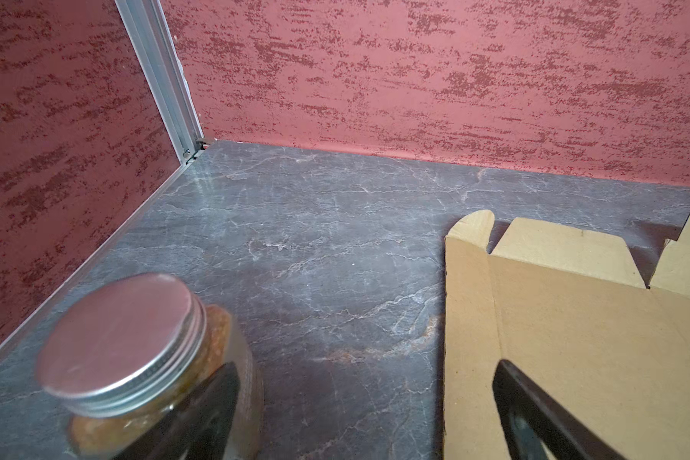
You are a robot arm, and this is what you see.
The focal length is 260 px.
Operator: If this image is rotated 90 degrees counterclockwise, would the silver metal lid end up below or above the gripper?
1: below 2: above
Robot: 1
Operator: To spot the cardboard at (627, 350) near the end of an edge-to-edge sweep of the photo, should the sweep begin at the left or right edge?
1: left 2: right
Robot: 1
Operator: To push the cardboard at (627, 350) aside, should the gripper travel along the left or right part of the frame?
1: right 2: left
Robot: 1
